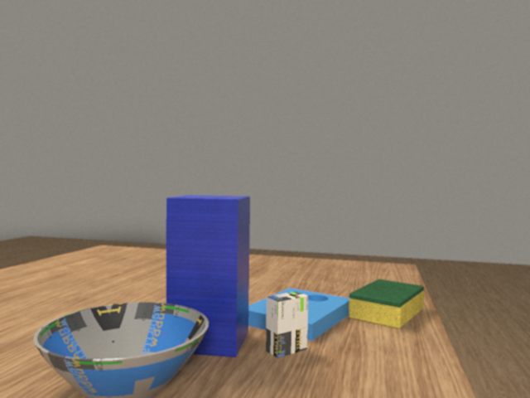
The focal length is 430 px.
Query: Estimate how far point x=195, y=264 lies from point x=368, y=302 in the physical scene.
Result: 218 mm
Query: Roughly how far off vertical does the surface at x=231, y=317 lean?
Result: 0 degrees
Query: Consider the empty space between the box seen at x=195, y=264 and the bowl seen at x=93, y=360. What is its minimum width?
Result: 6 mm
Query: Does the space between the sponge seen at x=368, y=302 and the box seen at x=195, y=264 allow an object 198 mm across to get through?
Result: No
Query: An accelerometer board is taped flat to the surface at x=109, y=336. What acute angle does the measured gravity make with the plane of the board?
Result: 37 degrees
